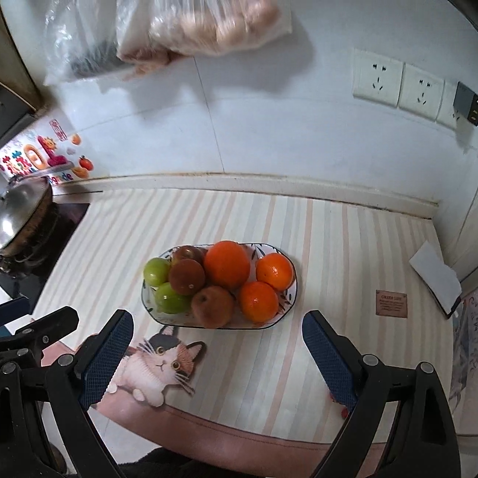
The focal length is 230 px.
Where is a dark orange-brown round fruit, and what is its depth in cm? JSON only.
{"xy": [227, 264], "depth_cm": 34.9}
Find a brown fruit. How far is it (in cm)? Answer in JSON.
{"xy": [213, 304], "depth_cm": 31.4}
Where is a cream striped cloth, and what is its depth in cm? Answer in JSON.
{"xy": [256, 380], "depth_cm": 31.0}
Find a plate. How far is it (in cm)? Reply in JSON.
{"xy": [256, 251], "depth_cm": 41.5}
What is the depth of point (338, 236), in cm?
41.7
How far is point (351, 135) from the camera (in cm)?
33.2
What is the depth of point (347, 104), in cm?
28.3
